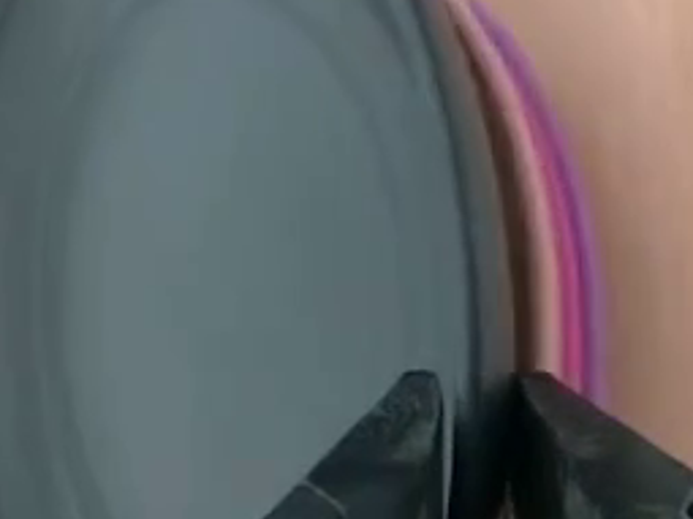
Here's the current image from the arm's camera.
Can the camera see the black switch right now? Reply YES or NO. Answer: NO
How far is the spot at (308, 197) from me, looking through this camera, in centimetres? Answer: 15.2
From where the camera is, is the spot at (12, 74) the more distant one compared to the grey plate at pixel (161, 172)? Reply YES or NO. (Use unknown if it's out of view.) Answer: YES
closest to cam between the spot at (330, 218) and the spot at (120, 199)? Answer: spot at (330, 218)
